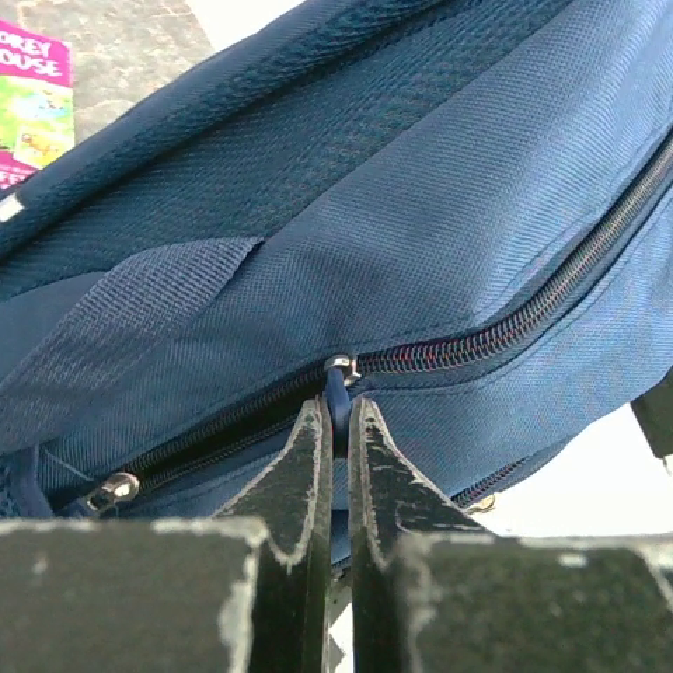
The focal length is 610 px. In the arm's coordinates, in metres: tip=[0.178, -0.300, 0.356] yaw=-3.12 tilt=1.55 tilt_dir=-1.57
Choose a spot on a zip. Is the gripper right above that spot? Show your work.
Zip: at (208, 445)
Spot straight below the gripper: (186, 493)
Error right in the image ≈ -0.002 m
Error up in the image ≈ 0.011 m
Image right, in the arm's axes = (cos(yaw), sin(yaw)) = (cos(-3.12), sin(-3.12)) = (-1.000, -0.022)
Image up, in the arm's axes = (-sin(yaw), cos(yaw)) = (0.022, -1.000)
Move = error right * image right + error up * image up = -0.002 * (-1.000, -0.022) + 0.011 * (0.022, -1.000) = (0.002, -0.011) m
New position = tip + move = (0.178, -0.300) + (0.002, -0.011) = (0.180, -0.311) m
Length of the move = sqrt(0.002^2 + (-0.011)^2) = 0.011 m
Lined up (within 0.02 m)? 0.011 < 0.02, so yes
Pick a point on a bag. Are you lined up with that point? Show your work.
Bag: at (397, 196)
Spot straight below the gripper: (186, 493)
Error right in the image ≈ -0.005 m (measured in the arm's xy plane; from this camera angle, the point appears right of the landing spot)
Error up in the image ≈ 0.056 m
Image right, in the arm's axes = (cos(yaw), sin(yaw)) = (cos(-3.12), sin(-3.12)) = (-1.000, -0.022)
Image up, in the arm's axes = (-sin(yaw), cos(yaw)) = (0.022, -1.000)
Move = error right * image right + error up * image up = -0.005 * (-1.000, -0.022) + 0.056 * (0.022, -1.000) = (0.006, -0.056) m
New position = tip + move = (0.178, -0.300) + (0.006, -0.056) = (0.184, -0.356) m
Length of the move = sqrt(0.006^2 + (-0.056)^2) = 0.056 m
Lined up (within 0.02 m)? 0.056 >= 0.02, so no
